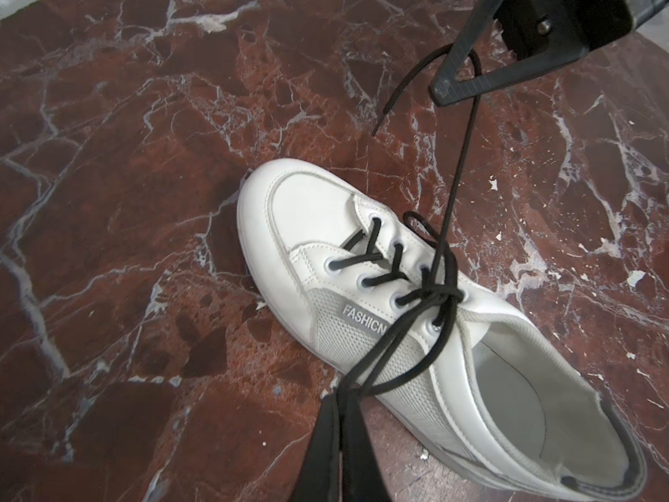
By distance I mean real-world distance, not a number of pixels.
Operator: Distance from the spot at pixel 474,268 to the spot at pixel 383,131?
Robot: about 0.138 m
Operator: how far between the spot at pixel 448,277 and the spot at pixel 626,348
Robot: about 0.224 m
Operator: Does the camera see the spot at pixel 448,277 from a shorter distance than the spot at pixel 474,268? Yes or no?
Robot: yes
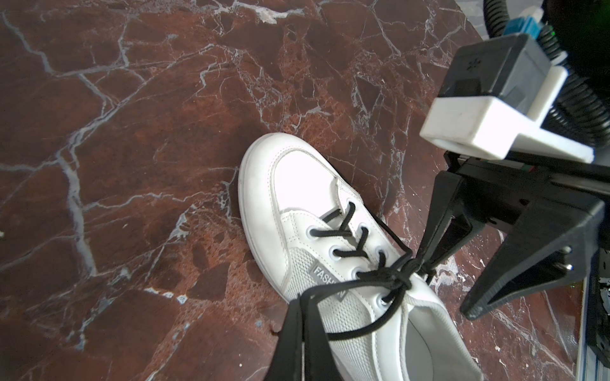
Operator: Distance from the spot at pixel 174,252 to the spot at pixel 266,363?
Robot: about 0.105 m
Operator: how far between the spot at pixel 554,328 and the spot at pixel 499,201
Robot: about 0.321 m
Operator: Does the camera see the spot at pixel 554,328 from a shorter distance than the spot at pixel 174,252? Yes or no?
Robot: no
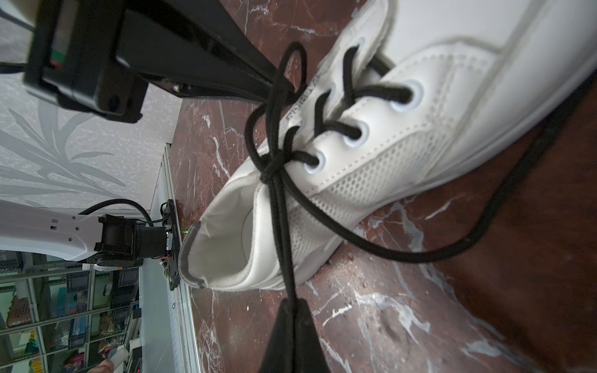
Operator: Distance from the spot at pixel 535,44 to the spot at pixel 488,283?
Robot: about 0.084 m
Operator: how far between the spot at pixel 224,28 and the spot at pixel 323,271
Robot: about 0.153 m
Operator: Does the camera see the spot at pixel 494,213 from a shorter distance than the spot at pixel 323,271? Yes or no?
Robot: yes
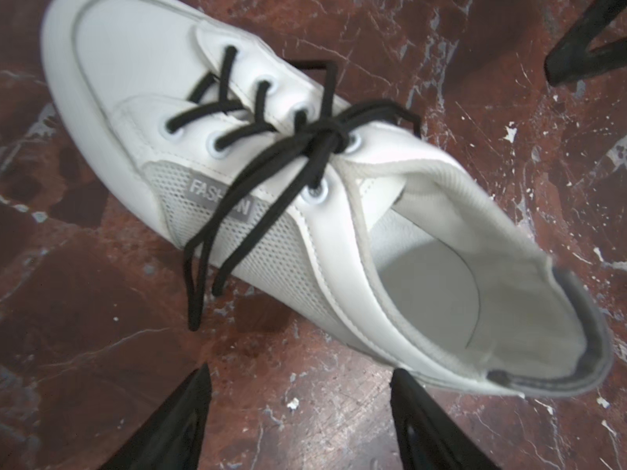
Operator: Distance from the spot at pixel 340,188 to the spot at pixel 611,92?
Robot: about 0.277 m
Operator: how far between the spot at pixel 576,206 and the spot at pixel 93,167
Robot: about 0.294 m
Operator: Does the camera see the spot at pixel 93,167 from a shorter distance than the spot at pixel 611,92? Yes or no?
Robot: yes
